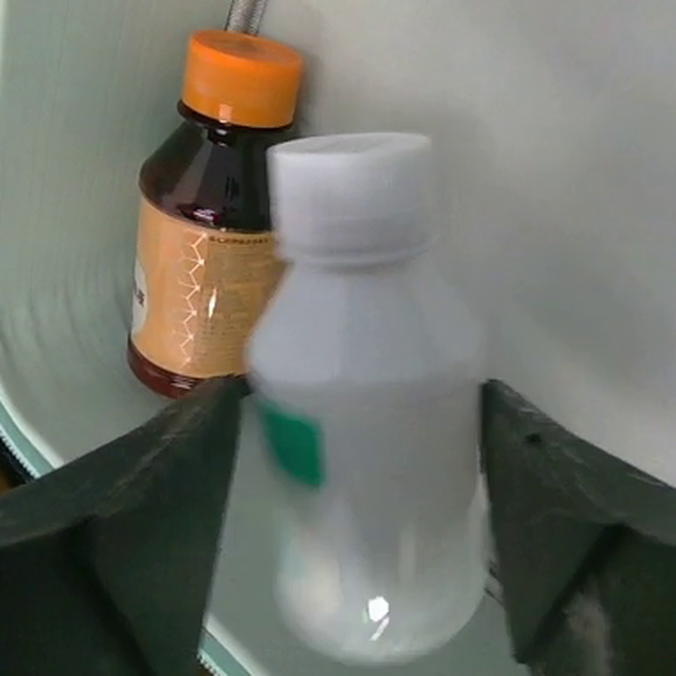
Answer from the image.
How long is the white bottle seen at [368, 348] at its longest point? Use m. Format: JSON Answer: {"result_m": 0.108}
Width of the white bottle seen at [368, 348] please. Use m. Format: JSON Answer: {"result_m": 0.044}
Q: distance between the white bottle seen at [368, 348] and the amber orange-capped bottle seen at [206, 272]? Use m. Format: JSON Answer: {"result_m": 0.069}
